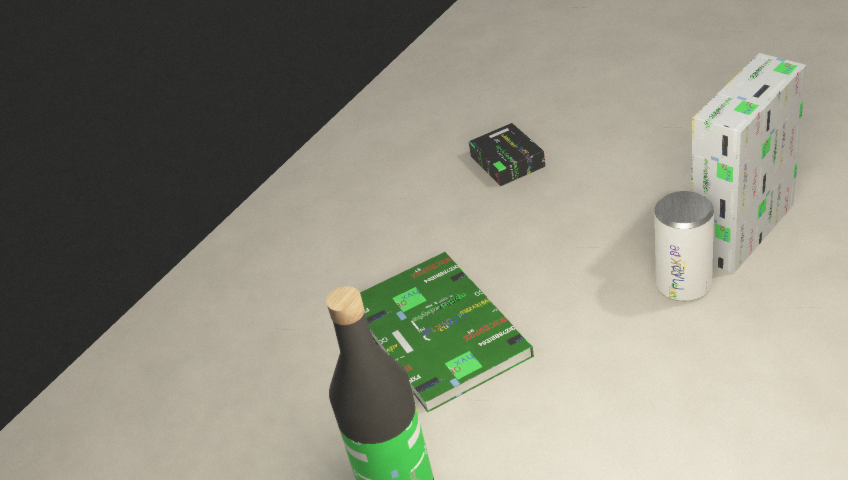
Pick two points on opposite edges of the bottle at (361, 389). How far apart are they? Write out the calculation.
Actual size ≈ 7.5 cm
Edges: (329, 398), (408, 377)
Size in the image = √((408 − 329)² + (398 − 377)²) = 82 px
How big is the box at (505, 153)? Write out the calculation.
Actual size ≈ 8.2 cm
Edges: (480, 165), (533, 142)
Size in the image = √((533 − 480)² + (165 − 142)²) = 58 px
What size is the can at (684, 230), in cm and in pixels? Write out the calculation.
Actual size ≈ 13.1 cm
Edges: (684, 191), (684, 300)
Size in the image = 300 − 191 = 109 px
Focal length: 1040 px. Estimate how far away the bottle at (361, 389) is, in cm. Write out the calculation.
Depth = focal length × actual size ÷ size in the image = 1040 × 7.5 ÷ 82 = 95.1 cm
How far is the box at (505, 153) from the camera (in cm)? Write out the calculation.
Depth = focal length × actual size ÷ size in the image = 1040 × 8.2 ÷ 58 = 147.0 cm
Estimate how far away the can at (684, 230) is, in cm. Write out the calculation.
Depth = focal length × actual size ÷ size in the image = 1040 × 13.1 ÷ 109 = 125.0 cm
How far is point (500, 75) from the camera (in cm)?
168.6
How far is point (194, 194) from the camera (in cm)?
301.1
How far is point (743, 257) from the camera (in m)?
1.270
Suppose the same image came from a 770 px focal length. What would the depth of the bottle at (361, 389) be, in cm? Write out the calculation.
Depth = focal length × actual size ÷ size in the image = 770 × 7.5 ÷ 82 = 70.4 cm
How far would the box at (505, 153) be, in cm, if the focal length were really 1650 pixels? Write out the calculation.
Depth = focal length × actual size ÷ size in the image = 1650 × 8.2 ÷ 58 = 233.3 cm
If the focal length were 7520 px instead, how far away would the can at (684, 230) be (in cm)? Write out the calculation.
Depth = focal length × actual size ÷ size in the image = 7520 × 13.1 ÷ 109 = 903.8 cm
